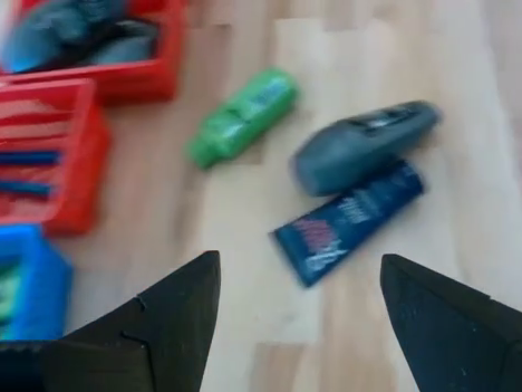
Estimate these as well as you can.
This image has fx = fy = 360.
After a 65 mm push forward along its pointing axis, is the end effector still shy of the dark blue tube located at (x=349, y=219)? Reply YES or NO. YES
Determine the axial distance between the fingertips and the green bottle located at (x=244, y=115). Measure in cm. approximately 17.9 cm
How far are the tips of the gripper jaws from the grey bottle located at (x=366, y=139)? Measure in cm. approximately 14.3 cm
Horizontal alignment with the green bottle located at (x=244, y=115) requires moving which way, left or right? left
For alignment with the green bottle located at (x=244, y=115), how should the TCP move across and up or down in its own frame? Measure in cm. 2.8 cm left and 2.5 cm up
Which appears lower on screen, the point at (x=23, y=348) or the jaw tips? the point at (x=23, y=348)
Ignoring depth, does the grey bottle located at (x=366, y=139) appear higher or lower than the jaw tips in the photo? higher
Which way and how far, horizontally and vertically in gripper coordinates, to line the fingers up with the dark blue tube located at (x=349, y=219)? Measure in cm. 4.3 cm right and 3.5 cm down
